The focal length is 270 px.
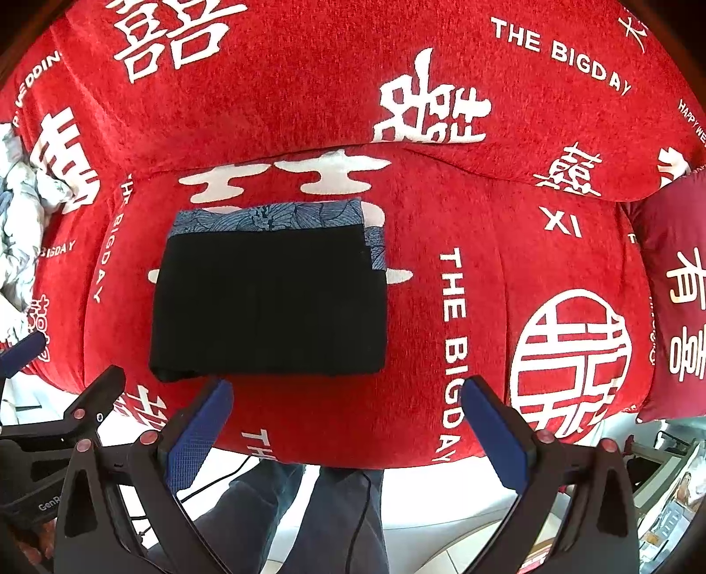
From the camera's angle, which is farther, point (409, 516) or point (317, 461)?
point (409, 516)

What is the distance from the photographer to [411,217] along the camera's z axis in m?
0.38

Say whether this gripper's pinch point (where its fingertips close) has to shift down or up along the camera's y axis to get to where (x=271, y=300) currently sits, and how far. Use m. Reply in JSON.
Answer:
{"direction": "up", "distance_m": 0.038}

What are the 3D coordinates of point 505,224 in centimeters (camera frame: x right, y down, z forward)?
(27.4, -13.3, 40.3)

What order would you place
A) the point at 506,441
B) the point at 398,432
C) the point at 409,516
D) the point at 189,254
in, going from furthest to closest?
the point at 409,516 > the point at 398,432 > the point at 189,254 > the point at 506,441

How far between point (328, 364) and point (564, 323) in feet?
1.26

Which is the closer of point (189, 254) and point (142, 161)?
point (189, 254)

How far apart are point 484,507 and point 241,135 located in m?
1.36

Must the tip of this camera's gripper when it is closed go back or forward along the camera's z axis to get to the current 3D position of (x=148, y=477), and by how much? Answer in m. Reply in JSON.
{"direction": "back", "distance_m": 0.083}

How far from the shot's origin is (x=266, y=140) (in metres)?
0.36

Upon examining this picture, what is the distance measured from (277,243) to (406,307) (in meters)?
0.18

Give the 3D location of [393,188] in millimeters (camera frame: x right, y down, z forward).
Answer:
(71, -172, 386)

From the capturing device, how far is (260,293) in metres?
0.28

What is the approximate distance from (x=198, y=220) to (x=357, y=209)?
7.75 inches

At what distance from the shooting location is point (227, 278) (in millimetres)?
284

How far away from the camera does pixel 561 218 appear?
38.4 cm

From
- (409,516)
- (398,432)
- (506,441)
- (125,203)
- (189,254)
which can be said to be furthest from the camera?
(409,516)

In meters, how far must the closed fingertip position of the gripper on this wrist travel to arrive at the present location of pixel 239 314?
0.19

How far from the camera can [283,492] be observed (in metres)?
0.47

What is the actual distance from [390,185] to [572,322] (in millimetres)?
379

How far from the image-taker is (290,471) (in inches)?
22.47

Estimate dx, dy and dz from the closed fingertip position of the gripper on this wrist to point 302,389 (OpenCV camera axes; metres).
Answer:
(-0.059, 0.077, 0.205)

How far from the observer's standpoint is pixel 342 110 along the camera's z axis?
1.044 ft

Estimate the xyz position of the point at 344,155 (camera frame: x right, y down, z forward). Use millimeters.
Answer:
(-4, -232, 388)

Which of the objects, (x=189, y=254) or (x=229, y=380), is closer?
(x=189, y=254)

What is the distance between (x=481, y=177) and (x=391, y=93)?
0.23 metres

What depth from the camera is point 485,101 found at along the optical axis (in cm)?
29.9
